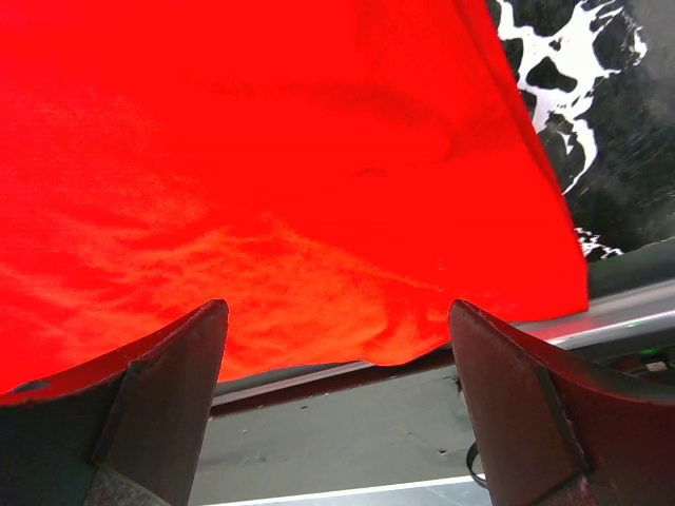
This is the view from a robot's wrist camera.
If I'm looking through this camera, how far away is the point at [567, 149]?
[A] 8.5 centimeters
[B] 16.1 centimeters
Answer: [B] 16.1 centimeters
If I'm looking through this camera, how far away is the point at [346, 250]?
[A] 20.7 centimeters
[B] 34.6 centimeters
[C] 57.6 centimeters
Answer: [A] 20.7 centimeters
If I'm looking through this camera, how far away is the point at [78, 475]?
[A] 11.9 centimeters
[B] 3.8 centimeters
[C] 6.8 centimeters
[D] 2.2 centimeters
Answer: [C] 6.8 centimeters
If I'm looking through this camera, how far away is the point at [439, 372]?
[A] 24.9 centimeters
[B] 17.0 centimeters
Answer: [A] 24.9 centimeters
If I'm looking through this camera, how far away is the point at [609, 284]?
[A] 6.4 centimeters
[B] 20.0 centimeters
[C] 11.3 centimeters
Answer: [B] 20.0 centimeters
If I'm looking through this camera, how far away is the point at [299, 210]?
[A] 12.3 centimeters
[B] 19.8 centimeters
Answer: [B] 19.8 centimeters
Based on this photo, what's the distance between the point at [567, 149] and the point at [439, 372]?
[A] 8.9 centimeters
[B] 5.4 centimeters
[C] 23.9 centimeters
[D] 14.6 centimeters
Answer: [D] 14.6 centimeters
